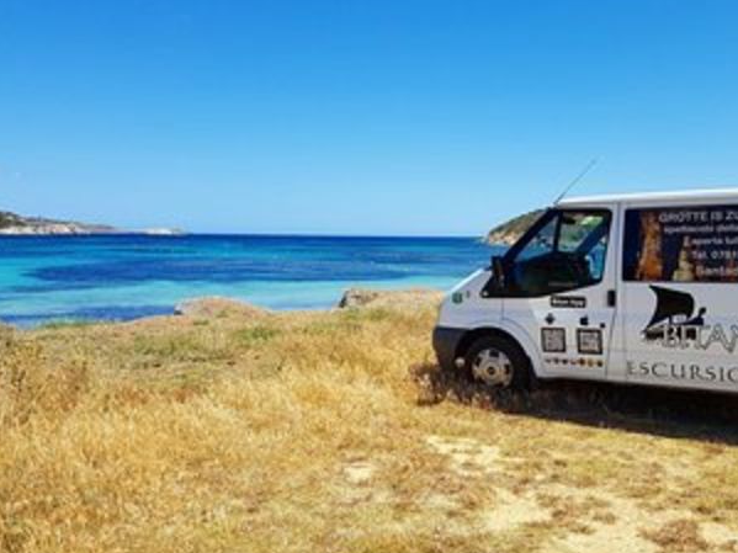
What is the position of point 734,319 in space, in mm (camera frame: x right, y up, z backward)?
(3346, -395, -7070)

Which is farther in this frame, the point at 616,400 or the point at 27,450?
the point at 616,400

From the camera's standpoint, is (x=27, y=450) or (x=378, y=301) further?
(x=378, y=301)

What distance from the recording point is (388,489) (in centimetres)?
565

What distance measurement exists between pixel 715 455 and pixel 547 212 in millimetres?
3073

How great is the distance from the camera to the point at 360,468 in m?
6.16

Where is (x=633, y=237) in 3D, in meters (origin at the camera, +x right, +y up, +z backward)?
(2.63, 0.39, -7.68)

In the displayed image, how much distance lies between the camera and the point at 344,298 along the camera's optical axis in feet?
93.5

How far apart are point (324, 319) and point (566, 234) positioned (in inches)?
378

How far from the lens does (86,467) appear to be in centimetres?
569

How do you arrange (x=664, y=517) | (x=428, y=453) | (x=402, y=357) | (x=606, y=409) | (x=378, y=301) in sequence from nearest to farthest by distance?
(x=664, y=517)
(x=428, y=453)
(x=606, y=409)
(x=402, y=357)
(x=378, y=301)

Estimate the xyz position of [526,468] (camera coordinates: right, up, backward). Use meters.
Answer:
(1.25, -1.53, -6.17)

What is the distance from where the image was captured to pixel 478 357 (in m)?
8.81

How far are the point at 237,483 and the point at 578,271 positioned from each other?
426cm

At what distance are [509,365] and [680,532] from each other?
3878 millimetres

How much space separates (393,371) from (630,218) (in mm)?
3363

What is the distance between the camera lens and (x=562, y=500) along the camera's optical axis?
542 cm

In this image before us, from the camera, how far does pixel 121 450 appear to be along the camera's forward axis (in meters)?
6.06

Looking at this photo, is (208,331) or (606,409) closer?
(606,409)

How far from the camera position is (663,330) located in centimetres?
749

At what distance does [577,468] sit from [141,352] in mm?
8255

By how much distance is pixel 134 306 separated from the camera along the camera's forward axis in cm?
3517

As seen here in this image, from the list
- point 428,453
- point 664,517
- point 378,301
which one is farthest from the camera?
point 378,301
